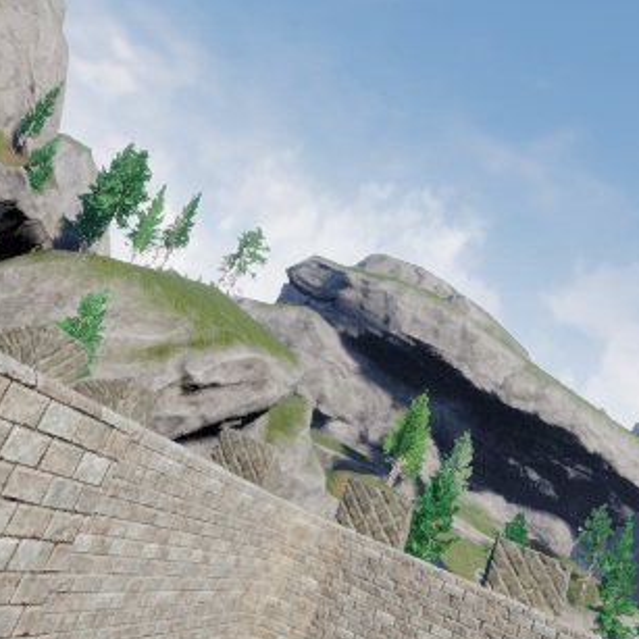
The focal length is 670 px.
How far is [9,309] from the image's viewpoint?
44.8 m

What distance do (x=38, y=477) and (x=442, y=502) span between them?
5868 cm

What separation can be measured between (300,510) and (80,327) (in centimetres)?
893

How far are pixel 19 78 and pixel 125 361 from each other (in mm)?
47630

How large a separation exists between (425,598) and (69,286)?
44517mm

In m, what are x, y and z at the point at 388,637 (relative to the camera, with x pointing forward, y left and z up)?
(8.95, -0.83, -4.00)

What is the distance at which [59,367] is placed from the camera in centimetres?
1055

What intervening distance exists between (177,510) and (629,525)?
75.2m

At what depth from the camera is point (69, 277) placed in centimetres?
4877

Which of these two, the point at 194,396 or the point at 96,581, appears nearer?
the point at 96,581

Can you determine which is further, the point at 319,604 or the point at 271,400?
the point at 271,400

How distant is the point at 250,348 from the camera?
2143 inches

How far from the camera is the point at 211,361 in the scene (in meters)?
49.6

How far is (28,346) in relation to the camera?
997 cm

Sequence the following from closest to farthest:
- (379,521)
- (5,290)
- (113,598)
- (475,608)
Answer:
(113,598)
(475,608)
(379,521)
(5,290)

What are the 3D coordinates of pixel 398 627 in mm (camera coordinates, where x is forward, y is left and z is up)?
(8966, -969, -3877)

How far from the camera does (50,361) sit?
33.8 feet

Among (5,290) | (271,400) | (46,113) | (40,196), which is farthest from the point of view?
(46,113)

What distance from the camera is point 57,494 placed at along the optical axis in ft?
13.2

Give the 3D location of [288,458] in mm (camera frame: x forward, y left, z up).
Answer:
(62654, 3128, -12488)

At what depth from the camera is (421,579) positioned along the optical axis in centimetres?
911

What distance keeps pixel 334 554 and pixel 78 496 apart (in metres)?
5.79

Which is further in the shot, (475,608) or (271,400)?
(271,400)
